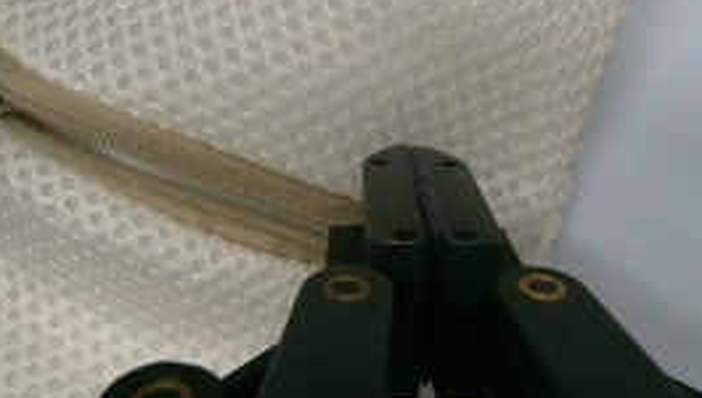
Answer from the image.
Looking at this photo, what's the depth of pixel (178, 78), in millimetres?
109 millimetres.
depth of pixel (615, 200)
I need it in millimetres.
119 millimetres.
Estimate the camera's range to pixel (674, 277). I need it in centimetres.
11.3 centimetres.
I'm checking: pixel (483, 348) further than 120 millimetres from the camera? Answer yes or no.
No.
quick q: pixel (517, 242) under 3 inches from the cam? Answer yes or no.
No.
